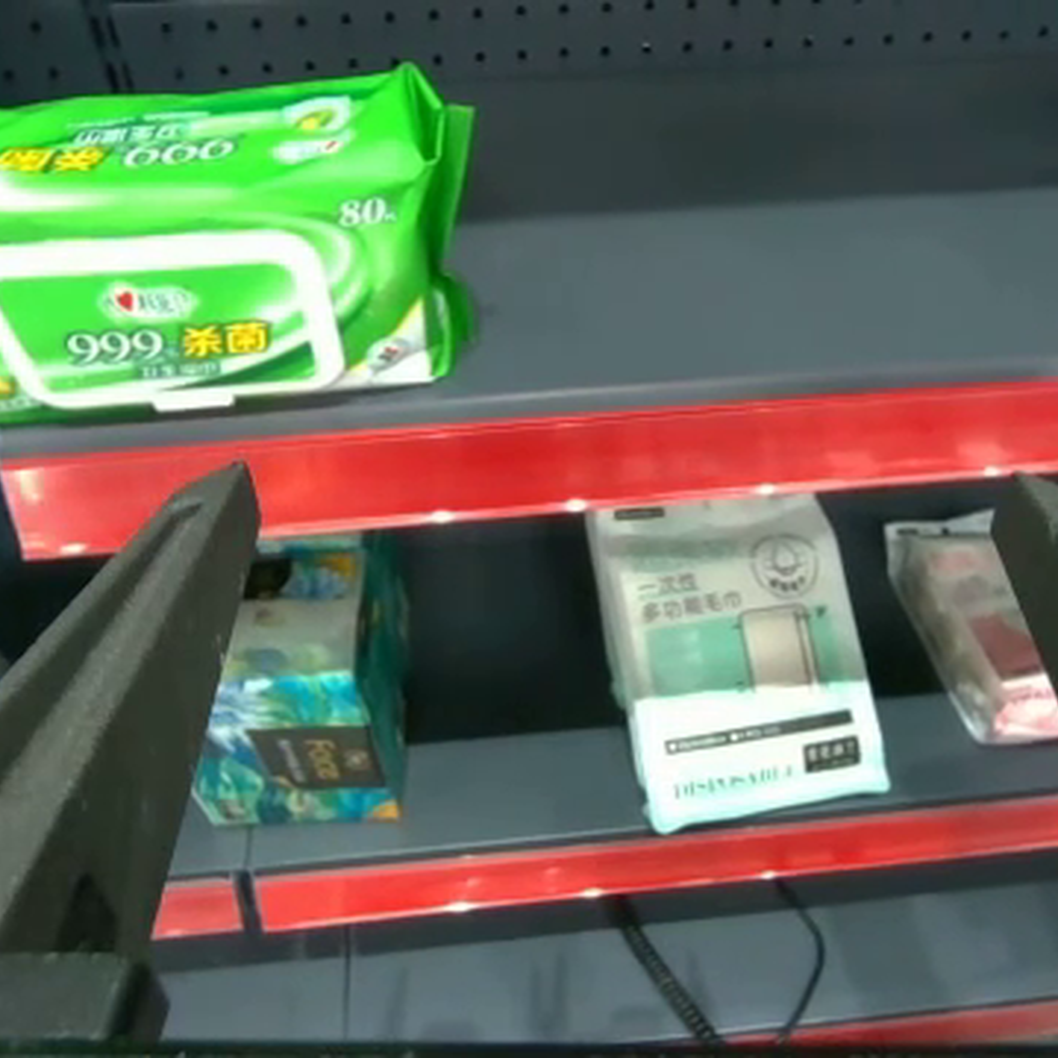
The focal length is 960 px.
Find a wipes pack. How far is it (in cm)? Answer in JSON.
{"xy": [139, 242], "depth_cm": 30.6}
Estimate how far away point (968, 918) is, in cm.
102.4
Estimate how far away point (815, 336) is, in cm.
39.7
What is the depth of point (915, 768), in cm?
71.9
